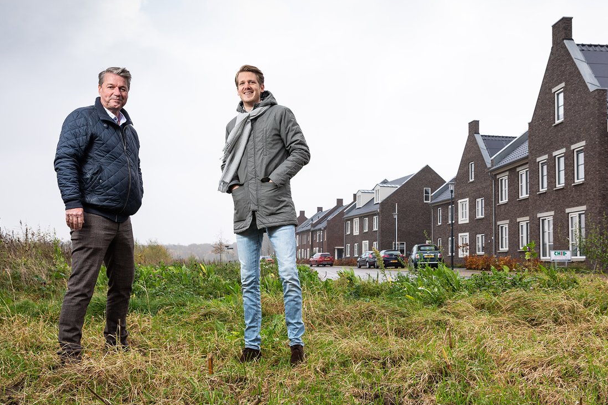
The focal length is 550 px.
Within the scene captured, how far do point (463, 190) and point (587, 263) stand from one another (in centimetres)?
1581

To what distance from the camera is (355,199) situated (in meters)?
67.7

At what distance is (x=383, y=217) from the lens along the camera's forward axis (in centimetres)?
5178

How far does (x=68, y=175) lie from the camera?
3.77 meters

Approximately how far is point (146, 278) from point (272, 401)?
21.5 feet

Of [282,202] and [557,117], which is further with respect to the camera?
[557,117]

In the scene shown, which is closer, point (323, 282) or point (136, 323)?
point (136, 323)

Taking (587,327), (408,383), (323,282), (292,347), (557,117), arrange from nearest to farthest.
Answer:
(408,383), (292,347), (587,327), (323,282), (557,117)

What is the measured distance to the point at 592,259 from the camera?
10922mm

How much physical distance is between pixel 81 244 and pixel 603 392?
134 inches

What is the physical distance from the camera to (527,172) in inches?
1114

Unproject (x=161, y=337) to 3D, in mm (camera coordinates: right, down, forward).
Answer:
(-1185, 1123, 4654)

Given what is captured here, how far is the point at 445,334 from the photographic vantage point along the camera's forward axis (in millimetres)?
4261

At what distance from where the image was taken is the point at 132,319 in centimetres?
539

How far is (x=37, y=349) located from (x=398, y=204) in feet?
161

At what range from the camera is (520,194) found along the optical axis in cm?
2895

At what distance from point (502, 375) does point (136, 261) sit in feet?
41.9

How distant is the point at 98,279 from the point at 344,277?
13.6 ft

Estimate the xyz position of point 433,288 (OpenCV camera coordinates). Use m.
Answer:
(1.60, 1.07, 6.85)

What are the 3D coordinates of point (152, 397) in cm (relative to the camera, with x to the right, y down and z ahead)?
(-83, 106, 304)

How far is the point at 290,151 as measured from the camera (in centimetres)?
407

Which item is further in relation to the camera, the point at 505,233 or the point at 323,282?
the point at 505,233

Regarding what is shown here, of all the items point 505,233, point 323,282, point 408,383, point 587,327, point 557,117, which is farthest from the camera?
point 505,233
